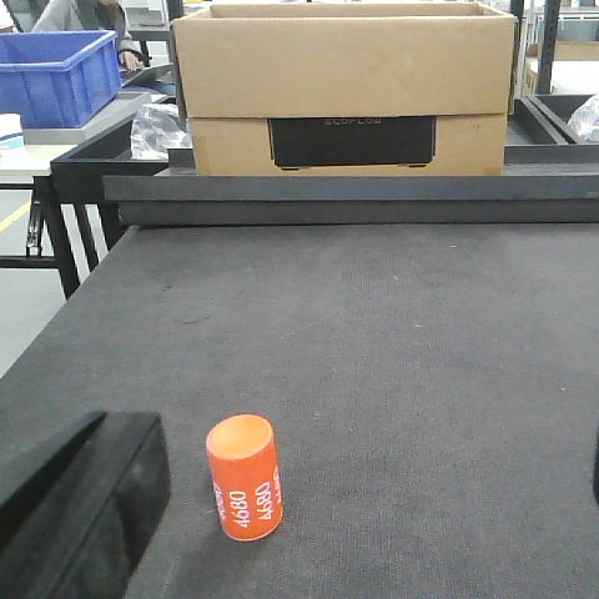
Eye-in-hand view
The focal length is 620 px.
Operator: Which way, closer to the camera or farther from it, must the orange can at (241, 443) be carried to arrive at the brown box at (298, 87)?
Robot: Farther
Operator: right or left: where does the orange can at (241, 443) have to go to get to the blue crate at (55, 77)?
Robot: Left
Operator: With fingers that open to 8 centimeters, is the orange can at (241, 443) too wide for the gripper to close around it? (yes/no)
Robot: No
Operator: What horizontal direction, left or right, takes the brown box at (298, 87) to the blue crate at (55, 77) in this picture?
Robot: Left
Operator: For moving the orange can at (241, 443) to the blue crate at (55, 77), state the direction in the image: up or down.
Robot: Up
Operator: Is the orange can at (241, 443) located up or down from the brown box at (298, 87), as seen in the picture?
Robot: Down
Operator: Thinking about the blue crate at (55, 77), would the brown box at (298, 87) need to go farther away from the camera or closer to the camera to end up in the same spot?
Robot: Farther
